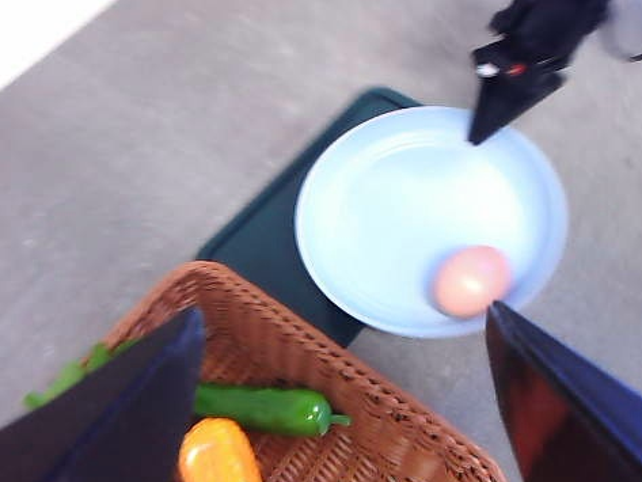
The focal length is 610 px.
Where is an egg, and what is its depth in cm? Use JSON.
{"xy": [474, 277], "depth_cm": 43.8}
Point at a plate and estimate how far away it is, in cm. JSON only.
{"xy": [401, 193], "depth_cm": 51.1}
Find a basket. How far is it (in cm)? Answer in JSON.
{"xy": [398, 450], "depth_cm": 41.4}
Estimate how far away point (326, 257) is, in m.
0.476
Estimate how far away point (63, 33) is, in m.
0.804
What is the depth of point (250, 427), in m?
0.440
